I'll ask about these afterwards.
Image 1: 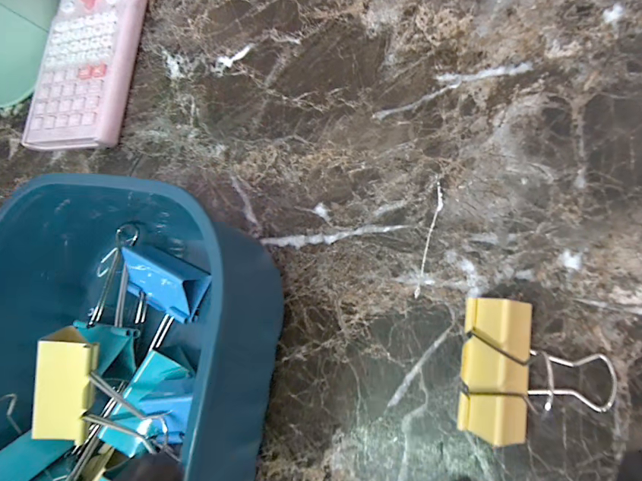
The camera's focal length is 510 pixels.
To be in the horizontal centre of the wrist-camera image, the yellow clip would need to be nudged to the left.
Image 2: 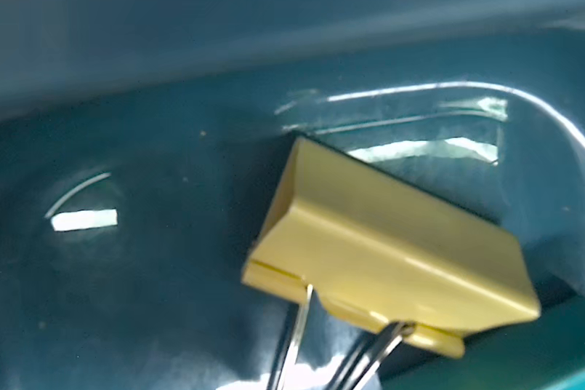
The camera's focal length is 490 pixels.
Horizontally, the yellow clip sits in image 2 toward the right.
